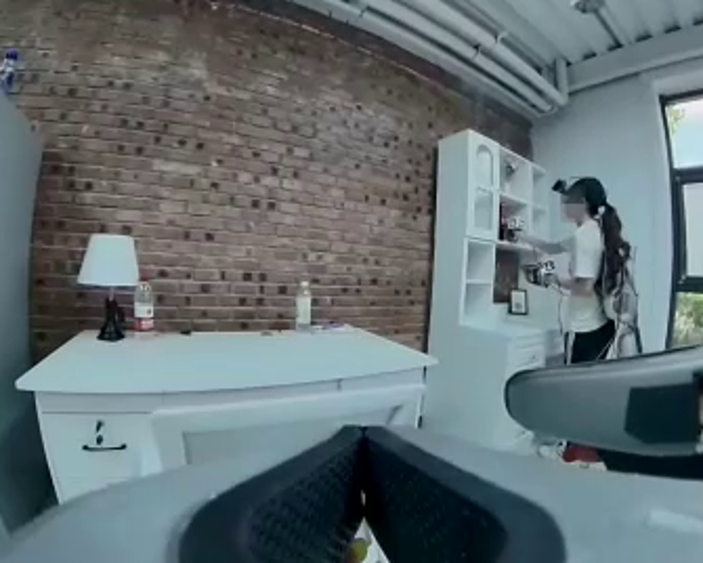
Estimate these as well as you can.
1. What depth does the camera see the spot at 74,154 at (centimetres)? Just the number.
105.7
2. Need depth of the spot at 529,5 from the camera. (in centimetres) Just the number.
155.3
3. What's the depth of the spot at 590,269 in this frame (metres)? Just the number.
1.415
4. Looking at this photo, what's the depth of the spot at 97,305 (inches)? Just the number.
45.8
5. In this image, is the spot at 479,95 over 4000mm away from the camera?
no
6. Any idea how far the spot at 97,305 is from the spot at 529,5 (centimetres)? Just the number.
307.4
